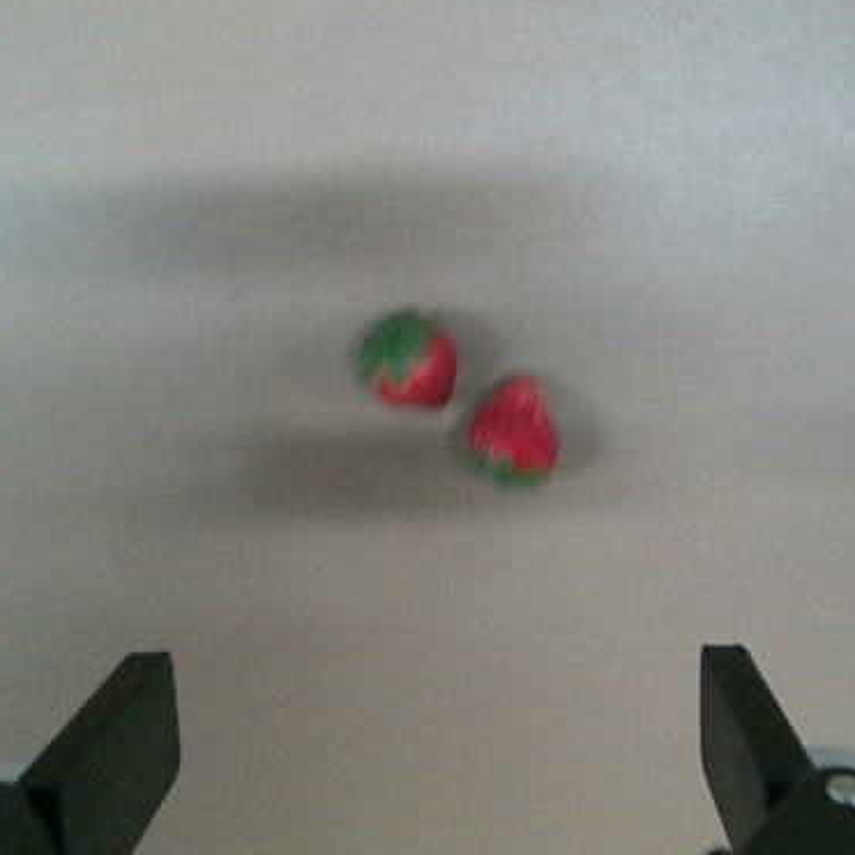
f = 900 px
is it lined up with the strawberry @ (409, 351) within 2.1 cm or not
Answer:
No
